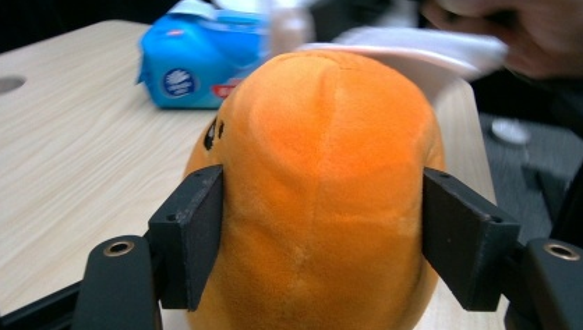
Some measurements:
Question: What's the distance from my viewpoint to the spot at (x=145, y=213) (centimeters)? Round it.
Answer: 21

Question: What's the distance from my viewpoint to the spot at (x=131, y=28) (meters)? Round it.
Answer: 0.50

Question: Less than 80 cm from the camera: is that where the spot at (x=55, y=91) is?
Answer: Yes.

